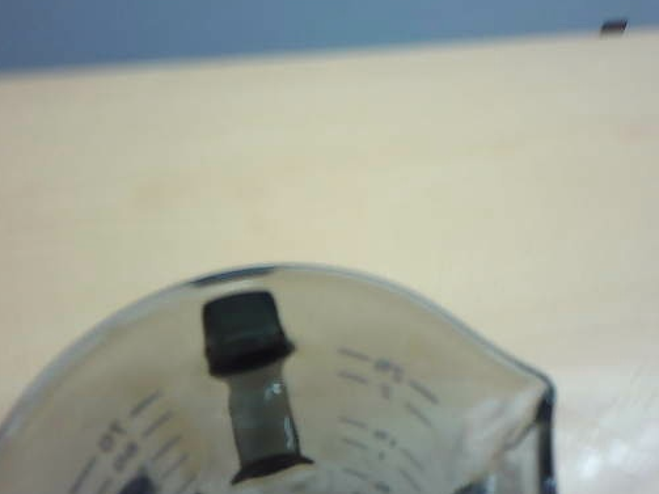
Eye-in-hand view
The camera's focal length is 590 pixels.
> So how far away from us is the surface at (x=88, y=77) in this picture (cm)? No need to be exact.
44 cm
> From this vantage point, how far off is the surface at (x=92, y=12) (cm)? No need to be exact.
43 cm
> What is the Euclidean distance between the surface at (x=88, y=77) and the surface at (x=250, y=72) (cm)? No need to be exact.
11 cm
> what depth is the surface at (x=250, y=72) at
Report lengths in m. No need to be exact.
0.46 m
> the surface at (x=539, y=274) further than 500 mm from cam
No
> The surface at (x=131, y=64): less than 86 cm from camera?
Yes
